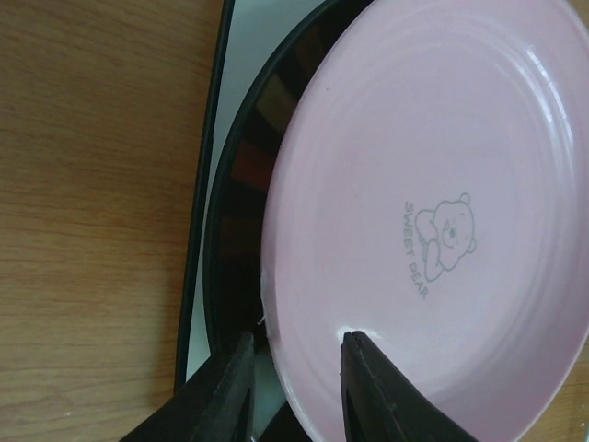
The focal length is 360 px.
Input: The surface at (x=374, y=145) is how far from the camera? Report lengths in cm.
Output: 13.8
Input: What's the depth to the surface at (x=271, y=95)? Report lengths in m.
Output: 0.105
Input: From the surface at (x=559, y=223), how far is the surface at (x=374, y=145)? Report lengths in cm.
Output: 13.2
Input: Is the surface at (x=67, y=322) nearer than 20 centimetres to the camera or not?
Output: Yes.
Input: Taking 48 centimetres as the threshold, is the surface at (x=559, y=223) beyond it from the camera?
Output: No.
